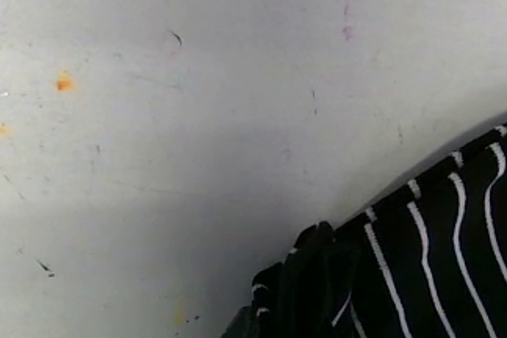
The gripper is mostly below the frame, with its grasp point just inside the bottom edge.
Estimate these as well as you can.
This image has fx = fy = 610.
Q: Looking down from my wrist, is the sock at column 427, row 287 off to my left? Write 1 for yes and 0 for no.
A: 0
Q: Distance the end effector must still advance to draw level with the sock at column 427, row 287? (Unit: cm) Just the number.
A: 1.7
